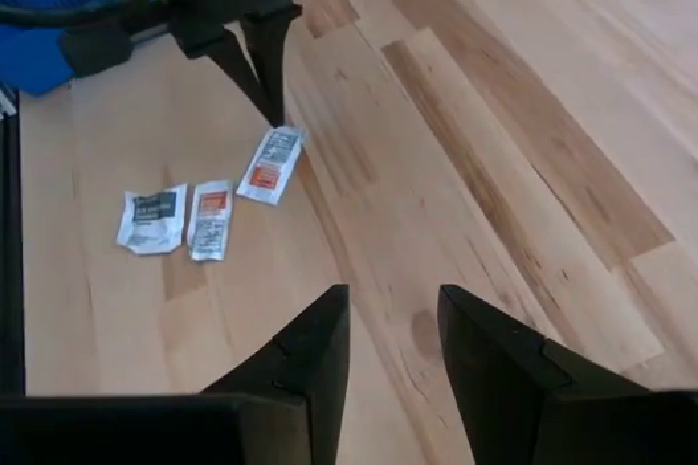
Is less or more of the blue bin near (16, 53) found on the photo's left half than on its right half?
More.
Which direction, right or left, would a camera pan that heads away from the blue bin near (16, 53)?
Right.
